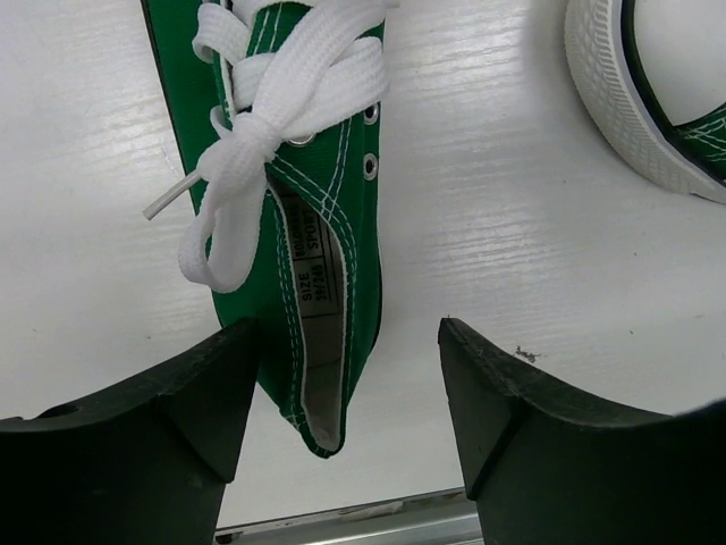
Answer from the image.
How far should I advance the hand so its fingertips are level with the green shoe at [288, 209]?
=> Moving straight along its axis, the tool tip reaches the level of the green shoe at [288, 209] after 1.6 cm.
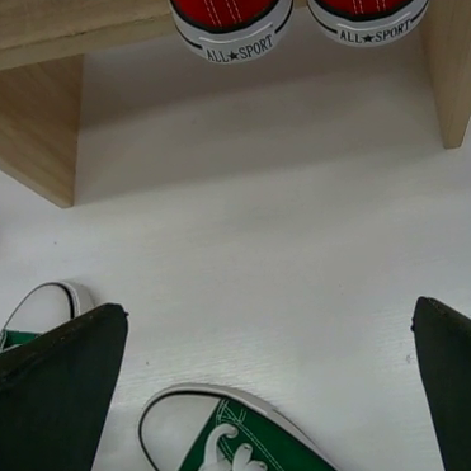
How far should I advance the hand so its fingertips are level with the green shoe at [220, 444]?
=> Moving straight along its axis, the tool tip reaches the level of the green shoe at [220, 444] after 4.4 cm.
